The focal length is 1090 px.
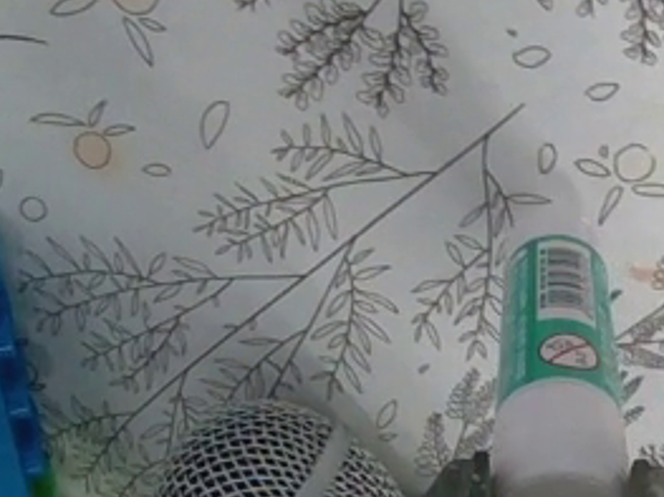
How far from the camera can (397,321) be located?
246 mm

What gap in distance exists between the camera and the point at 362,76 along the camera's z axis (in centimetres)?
22.5

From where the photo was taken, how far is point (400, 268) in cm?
24.0

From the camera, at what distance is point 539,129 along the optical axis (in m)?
0.218

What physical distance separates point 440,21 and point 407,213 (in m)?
0.041

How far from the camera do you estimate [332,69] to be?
0.744 ft

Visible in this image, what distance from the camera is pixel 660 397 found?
23.2 centimetres

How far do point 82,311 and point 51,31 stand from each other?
65 millimetres

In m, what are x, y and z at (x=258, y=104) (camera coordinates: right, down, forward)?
(-0.013, -0.029, 0.235)

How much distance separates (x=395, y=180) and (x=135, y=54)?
58mm

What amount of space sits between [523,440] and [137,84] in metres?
0.132

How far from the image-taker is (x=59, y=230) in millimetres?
263

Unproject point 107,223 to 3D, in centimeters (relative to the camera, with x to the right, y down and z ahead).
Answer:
(-4.8, -0.5, 25.9)

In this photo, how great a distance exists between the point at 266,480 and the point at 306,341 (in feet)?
0.131

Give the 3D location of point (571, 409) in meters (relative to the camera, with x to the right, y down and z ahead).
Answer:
(0.033, 0.022, 0.146)

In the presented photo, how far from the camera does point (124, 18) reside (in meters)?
0.237

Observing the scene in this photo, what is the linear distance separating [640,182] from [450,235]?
42 millimetres

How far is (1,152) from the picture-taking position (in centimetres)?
26.0
